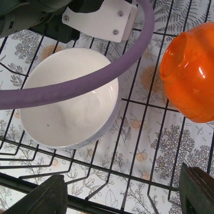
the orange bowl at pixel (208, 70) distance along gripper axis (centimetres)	11.8
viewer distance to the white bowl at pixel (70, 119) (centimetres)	27.1
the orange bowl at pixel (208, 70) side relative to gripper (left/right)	right
